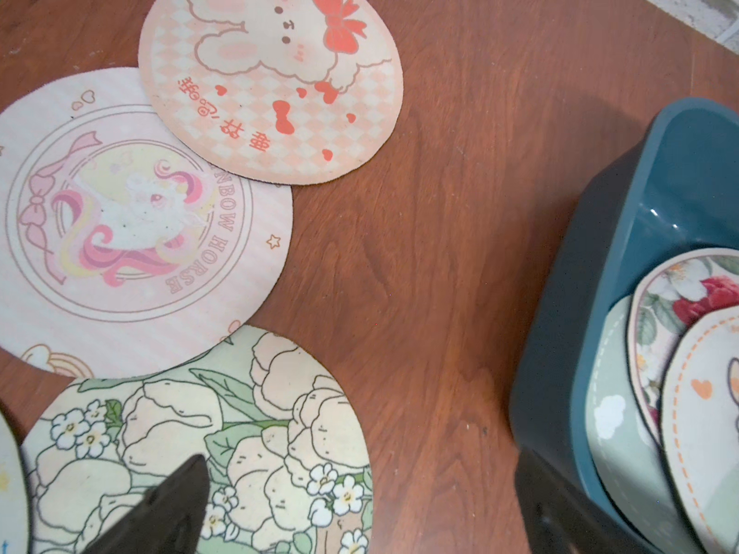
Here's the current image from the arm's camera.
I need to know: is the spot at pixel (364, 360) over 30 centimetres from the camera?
No.
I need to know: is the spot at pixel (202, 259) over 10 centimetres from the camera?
Yes.
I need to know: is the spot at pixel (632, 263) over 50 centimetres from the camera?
No.
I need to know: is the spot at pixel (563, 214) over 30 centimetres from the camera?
No.
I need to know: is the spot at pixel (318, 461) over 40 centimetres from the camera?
No.
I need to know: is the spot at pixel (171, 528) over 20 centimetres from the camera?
No.
